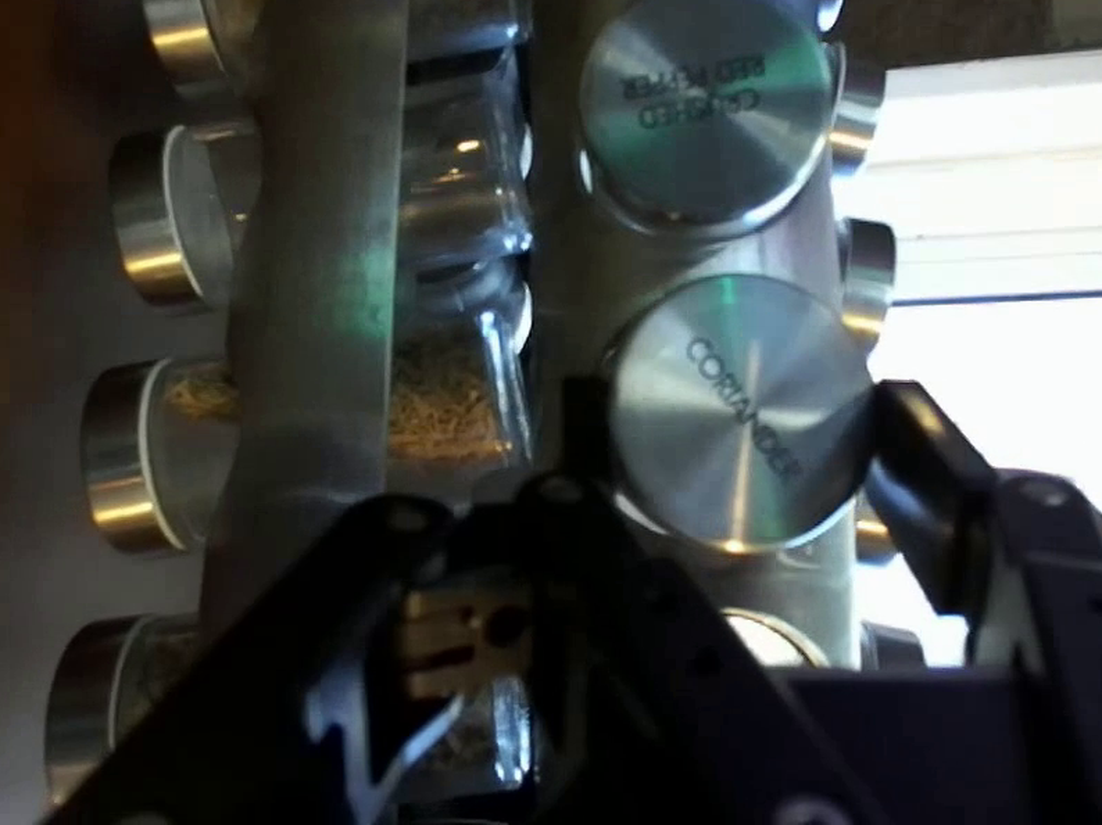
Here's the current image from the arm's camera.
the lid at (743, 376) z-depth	15.5 centimeters.
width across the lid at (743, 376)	3.9 centimeters.
